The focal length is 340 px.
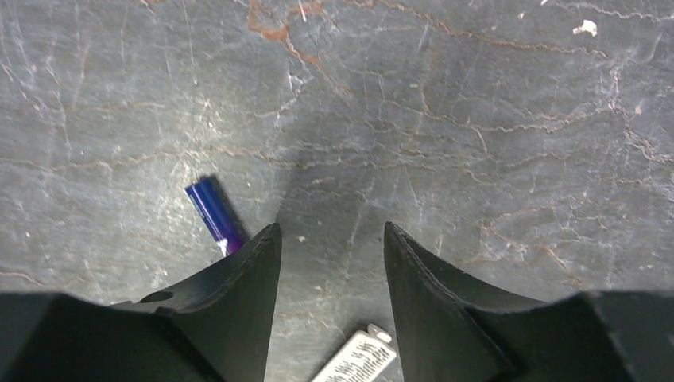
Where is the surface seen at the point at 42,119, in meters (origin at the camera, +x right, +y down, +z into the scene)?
(-0.118, -0.029, 0.137)

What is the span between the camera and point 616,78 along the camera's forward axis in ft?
0.506

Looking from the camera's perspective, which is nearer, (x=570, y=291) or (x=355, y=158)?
(x=355, y=158)

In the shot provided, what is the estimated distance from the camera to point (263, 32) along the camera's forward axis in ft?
0.449

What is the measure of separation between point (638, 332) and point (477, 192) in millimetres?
135

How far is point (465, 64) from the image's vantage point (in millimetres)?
147

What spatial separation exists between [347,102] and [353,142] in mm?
17

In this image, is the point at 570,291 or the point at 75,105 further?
the point at 570,291

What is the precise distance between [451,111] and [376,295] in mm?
93

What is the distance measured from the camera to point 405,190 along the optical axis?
157mm

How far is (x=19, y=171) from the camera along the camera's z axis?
0.140 meters

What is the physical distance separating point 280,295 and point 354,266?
0.124 feet

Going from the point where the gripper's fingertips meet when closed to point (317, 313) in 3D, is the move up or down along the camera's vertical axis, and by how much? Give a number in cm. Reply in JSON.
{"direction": "down", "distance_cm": 4.2}

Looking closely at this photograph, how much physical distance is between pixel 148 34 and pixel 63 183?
0.071 metres

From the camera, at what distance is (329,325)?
0.169 metres

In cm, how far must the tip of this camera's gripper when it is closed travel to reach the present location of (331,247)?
1.4

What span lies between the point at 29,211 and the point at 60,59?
0.213 feet

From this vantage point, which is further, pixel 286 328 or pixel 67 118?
pixel 286 328

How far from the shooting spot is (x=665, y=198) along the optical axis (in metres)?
0.170

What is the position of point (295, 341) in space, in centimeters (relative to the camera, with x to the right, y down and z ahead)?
(-2.0, 7.4, 16.9)

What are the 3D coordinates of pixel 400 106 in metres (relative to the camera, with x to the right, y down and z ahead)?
(0.028, -0.037, 0.148)

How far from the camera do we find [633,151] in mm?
163

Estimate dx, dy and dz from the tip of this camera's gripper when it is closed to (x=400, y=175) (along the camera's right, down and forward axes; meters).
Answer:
(0.031, -0.025, 0.006)

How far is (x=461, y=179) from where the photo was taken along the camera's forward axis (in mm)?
158

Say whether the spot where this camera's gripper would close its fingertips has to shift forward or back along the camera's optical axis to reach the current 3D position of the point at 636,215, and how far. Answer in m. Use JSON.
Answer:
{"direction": "forward", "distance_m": 0.021}
